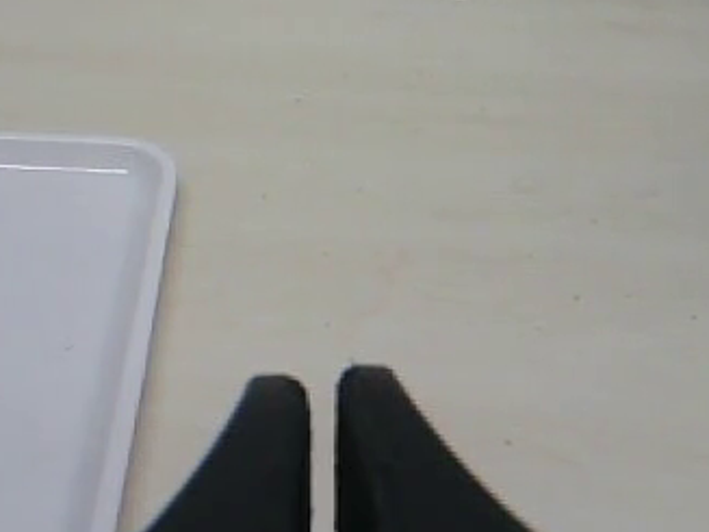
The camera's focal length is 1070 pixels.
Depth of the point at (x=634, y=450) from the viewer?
Approx. 38.3 centimetres
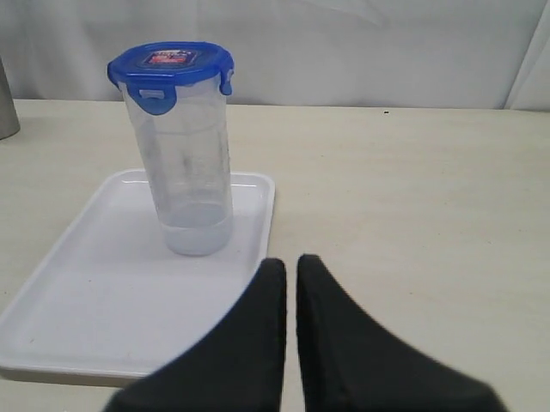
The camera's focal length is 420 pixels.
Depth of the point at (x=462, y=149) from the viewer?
Approx. 56.4 centimetres
